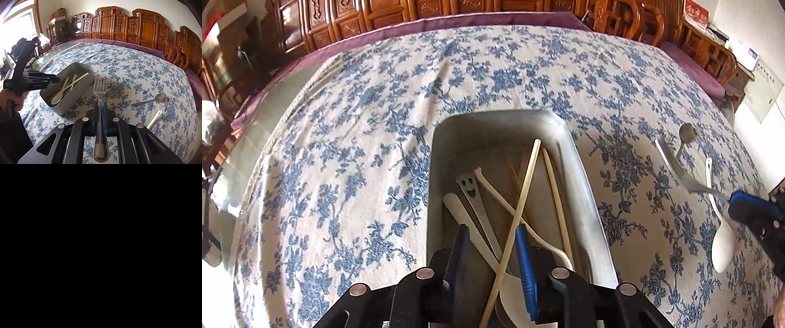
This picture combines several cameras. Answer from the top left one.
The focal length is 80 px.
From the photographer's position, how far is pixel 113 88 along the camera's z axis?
0.28 m

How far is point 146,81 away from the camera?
288 millimetres

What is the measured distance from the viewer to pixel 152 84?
27.4 cm

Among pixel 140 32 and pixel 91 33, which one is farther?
pixel 91 33

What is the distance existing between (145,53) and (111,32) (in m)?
0.90

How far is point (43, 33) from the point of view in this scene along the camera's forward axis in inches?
51.37

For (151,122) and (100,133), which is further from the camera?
(151,122)

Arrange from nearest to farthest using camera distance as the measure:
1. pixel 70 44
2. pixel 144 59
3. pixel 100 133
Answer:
pixel 100 133, pixel 144 59, pixel 70 44

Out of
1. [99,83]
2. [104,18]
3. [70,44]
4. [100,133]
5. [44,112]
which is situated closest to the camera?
[100,133]

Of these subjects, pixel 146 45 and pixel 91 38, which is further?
pixel 91 38

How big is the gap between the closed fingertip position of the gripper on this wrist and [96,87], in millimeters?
41

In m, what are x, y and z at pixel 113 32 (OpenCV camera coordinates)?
(0.222, -0.882, 1.072)

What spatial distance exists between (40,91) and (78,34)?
1722 millimetres

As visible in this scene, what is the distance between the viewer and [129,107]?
0.22 metres

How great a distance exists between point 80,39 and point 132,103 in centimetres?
161.0

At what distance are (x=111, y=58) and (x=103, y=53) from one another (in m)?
0.09

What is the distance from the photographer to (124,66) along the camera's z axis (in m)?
0.37

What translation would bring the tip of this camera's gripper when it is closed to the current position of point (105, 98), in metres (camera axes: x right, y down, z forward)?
(0.014, 0.006, 0.122)

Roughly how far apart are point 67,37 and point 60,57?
1464 mm

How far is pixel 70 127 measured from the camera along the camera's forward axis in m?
0.07

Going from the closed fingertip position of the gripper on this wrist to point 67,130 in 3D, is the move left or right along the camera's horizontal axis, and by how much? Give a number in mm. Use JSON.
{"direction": "left", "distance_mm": 36}

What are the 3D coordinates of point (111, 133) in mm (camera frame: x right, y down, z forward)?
(10, 48, 66)

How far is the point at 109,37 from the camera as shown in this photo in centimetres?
115.9

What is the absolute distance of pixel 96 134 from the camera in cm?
6.5

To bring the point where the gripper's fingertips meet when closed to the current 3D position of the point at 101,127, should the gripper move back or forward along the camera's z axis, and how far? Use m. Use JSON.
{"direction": "back", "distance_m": 0.044}

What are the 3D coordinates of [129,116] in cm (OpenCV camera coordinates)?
(8.3, 8.9, 20.0)

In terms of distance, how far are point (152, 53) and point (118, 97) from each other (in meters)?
0.87
